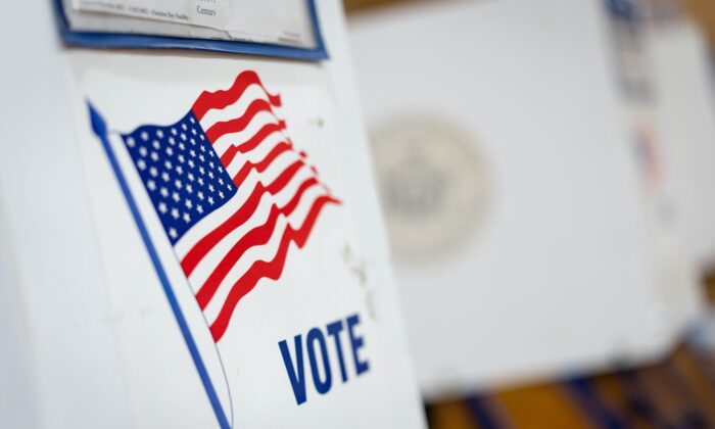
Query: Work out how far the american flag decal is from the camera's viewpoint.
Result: 108.4 centimetres
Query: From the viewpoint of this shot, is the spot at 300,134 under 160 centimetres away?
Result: yes
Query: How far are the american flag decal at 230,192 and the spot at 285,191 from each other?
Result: 8.1 centimetres
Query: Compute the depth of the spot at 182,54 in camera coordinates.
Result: 106.2 centimetres
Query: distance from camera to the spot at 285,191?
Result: 115.5 centimetres
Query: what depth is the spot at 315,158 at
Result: 120.1 centimetres
